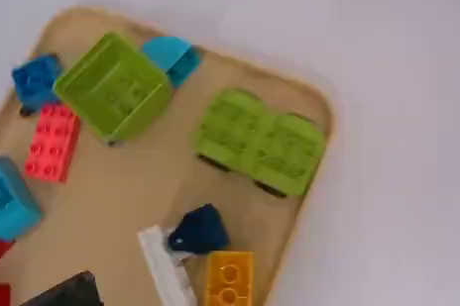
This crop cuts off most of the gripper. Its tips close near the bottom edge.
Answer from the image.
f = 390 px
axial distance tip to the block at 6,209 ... 17.6 centimeters
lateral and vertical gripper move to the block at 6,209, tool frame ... left 21.8 centimeters / down 9.8 centimeters
